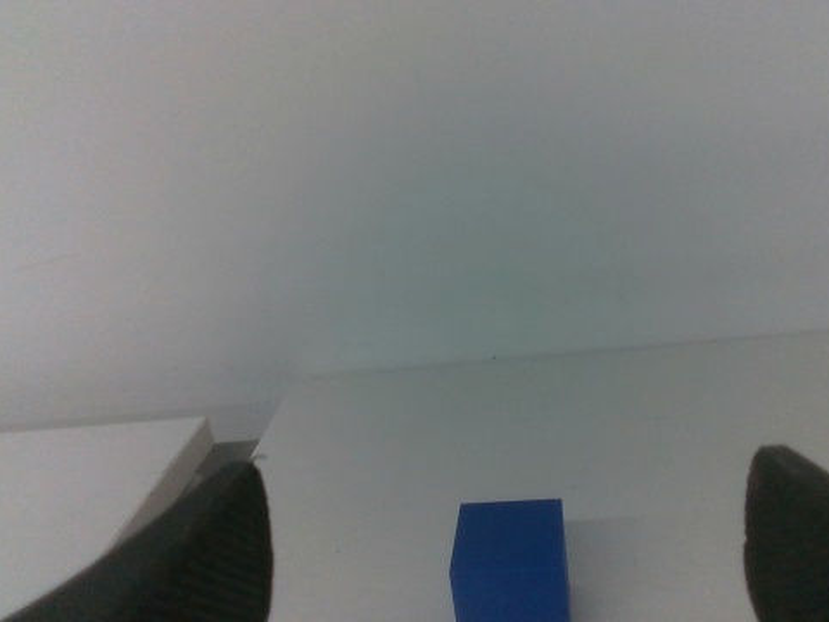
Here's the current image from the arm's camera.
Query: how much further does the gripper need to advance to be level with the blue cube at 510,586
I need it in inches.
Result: Around 6.8 inches.
